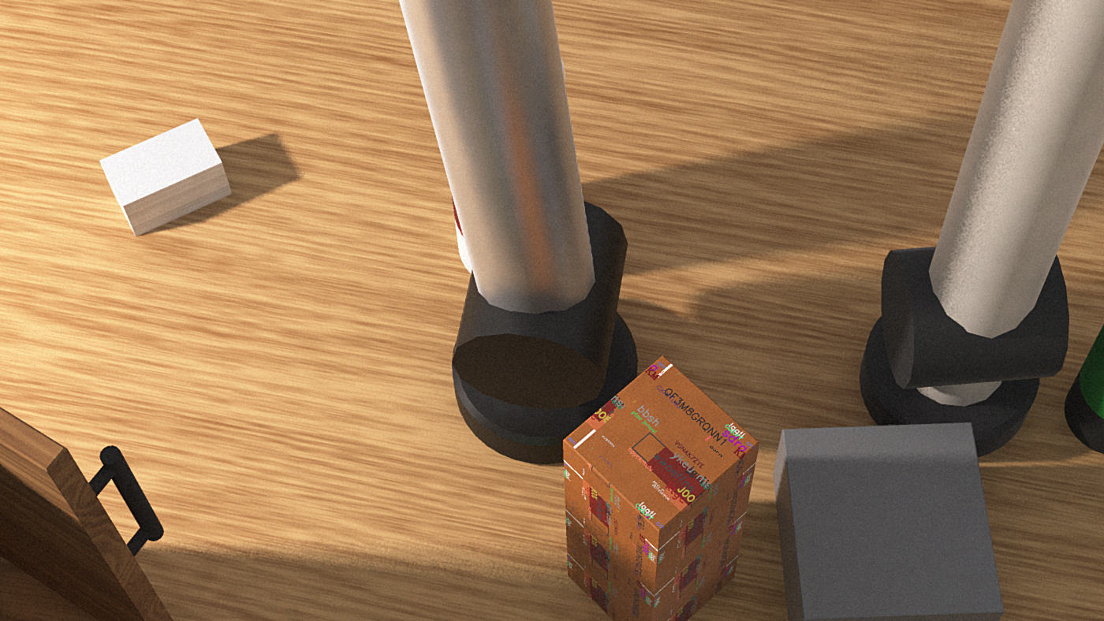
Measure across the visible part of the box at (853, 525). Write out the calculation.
Real size ≈ 12.2 cm
Edges: (779, 528), (988, 521)
Apparent size = √((988 − 779)² + (528 − 521)²) = 209 px
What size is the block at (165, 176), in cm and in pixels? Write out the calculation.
Real size ≈ 7.4 cm
Edges: (117, 198), (217, 154)
Apparent size = √((217 − 117)² + (198 − 154)²) = 109 px
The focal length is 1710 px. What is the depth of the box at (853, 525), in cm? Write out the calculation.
Distance from the camera = focal length × real size / apparent size = 1710 × 12.2 / 209 = 99.8 cm
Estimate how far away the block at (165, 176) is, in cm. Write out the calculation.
Distance from the camera = focal length × real size / apparent size = 1710 × 7.4 / 109 = 116.1 cm
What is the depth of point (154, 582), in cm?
105.6
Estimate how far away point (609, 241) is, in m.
1.018
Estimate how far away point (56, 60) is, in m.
1.265
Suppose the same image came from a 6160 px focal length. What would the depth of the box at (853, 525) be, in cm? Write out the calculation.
Distance from the camera = focal length × real size / apparent size = 6160 × 12.2 / 209 = 359.6 cm
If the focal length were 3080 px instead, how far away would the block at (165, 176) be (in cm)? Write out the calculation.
Distance from the camera = focal length × real size / apparent size = 3080 × 7.4 / 109 = 209.1 cm
